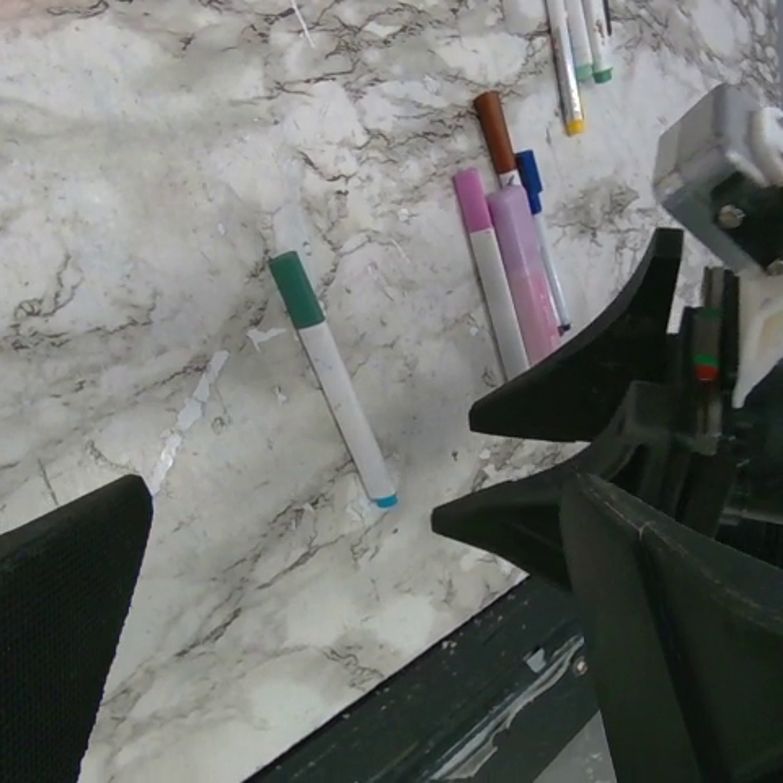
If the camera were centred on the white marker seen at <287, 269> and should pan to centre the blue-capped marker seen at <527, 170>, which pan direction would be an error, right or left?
left
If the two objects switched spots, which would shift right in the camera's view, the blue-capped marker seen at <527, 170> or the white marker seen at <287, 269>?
the white marker
